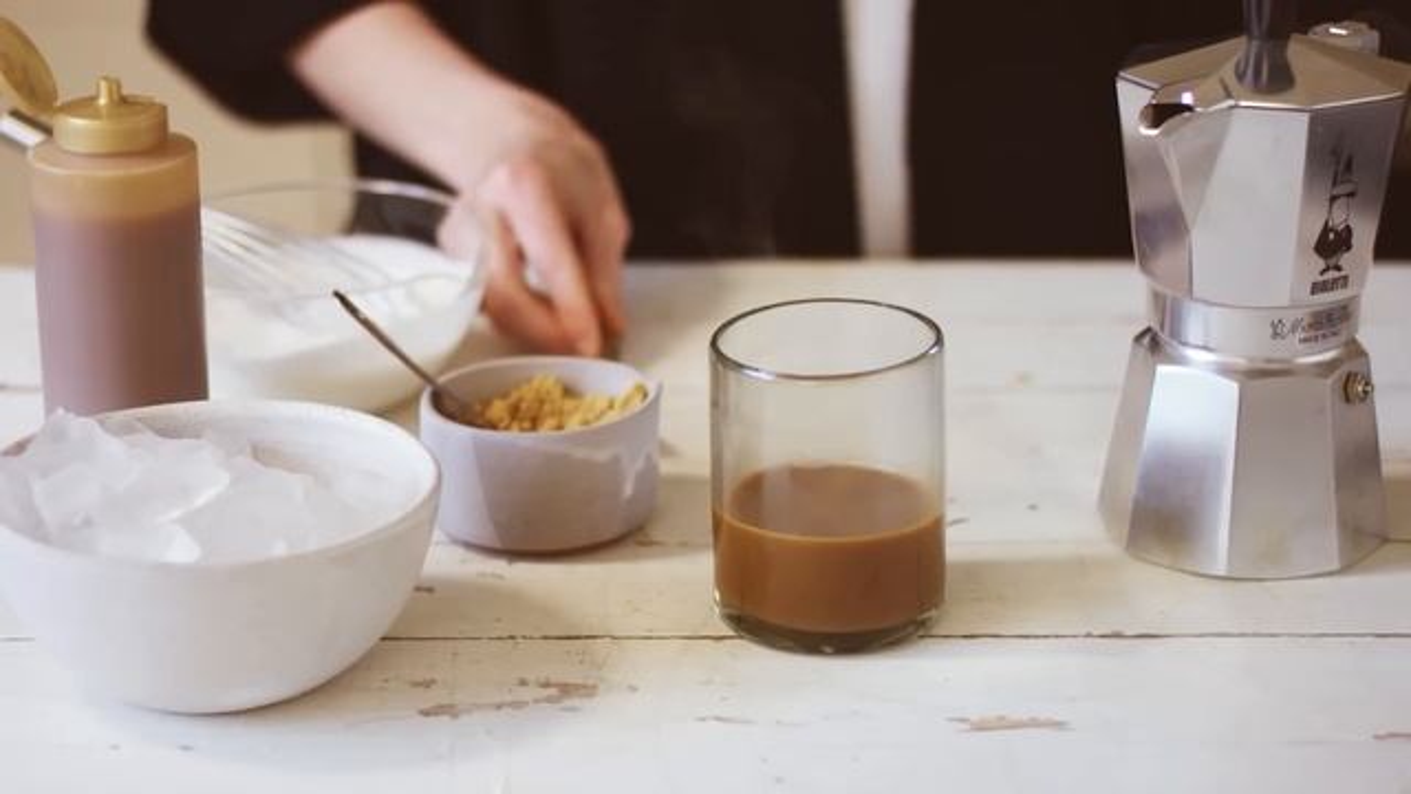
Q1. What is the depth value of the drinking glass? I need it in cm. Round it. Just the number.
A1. 107

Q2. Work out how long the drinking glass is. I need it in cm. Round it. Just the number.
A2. 12

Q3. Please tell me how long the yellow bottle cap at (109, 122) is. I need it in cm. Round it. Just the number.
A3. 4

